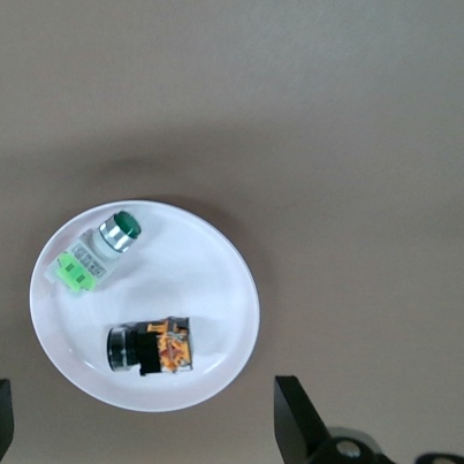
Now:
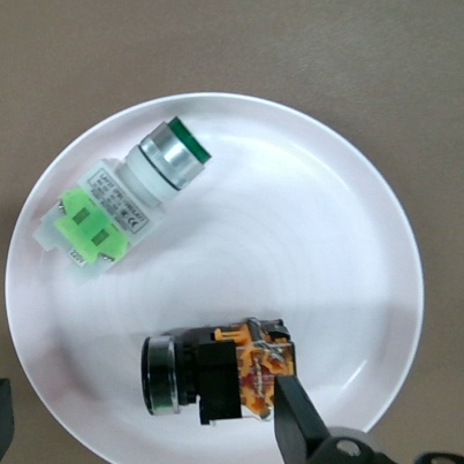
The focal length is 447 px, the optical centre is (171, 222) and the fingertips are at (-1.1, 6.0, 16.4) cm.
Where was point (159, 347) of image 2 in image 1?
[117, 334]
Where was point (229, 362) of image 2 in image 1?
[152, 344]
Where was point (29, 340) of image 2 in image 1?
[44, 328]
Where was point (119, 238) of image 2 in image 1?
[90, 279]
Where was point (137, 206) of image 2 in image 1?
[99, 263]
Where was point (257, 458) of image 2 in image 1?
[172, 394]
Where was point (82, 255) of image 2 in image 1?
[71, 287]
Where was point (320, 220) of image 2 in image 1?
[207, 263]
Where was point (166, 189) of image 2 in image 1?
[113, 253]
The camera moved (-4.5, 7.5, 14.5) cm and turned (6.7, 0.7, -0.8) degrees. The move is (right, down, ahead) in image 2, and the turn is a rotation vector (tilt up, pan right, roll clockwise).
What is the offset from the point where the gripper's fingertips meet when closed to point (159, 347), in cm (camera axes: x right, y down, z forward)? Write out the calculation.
Match in image 1: (117, 334)
Lens distortion: small
Without the rotation = (117, 334) rotated by (-6.7, -0.7, 0.8) degrees = (107, 391)
Shift in x = 107 - 159 = -52 px
Pixels from centre = 107 - 171 = -64 px
Depth = (focal length · move right - pixels from centre · move ahead) / shift = (447 · (-4.5) - (-64) · 14.5) / (-52) = (-2011.5 - (-928)) / (-52) = -1083.5 / (-52) = 20.8 cm
Right of the camera = (x - centre x) · depth / focal length = (159 - 171) · 20.8 / 447 = -0.6 cm
Down from the camera = (y - centre y) · depth / focal length = (347 - 222) · 20.8 / 447 = 5.8 cm
From the fingertips = (right, down, depth) - fingertips = (-0.6, 5.8, 20.8) - (-1.1, 6.0, 16.4) = (0.5, -0.2, 4.4) cm
Between the fingers? no
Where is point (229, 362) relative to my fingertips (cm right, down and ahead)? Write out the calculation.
Match in image 1: (152, 344)
Lens distortion: small
Without the rotation = (152, 344) rotated by (-6.7, -0.7, 0.8) degrees = (143, 402)
Shift in x = 143 - 229 = -86 px
Pixels from centre = 143 - 171 = -28 px
Depth = (focal length · move right - pixels from centre · move ahead) / shift = (447 · (-4.5) - (-28) · 14.5) / (-86) = (-2011.5 - (-406)) / (-86) = -1605.5 / (-86) = 18.7 cm
Right of the camera = (x - centre x) · depth / focal length = (229 - 171) · 18.7 / 447 = 2.4 cm
Down from the camera = (y - centre y) · depth / focal length = (362 - 222) · 18.7 / 447 = 5.9 cm
From the fingertips = (right, down, depth) - fingertips = (2.4, 5.9, 18.7) - (-1.1, 6.0, 16.4) = (3.5, -0.1, 2.3) cm
Between the fingers? no
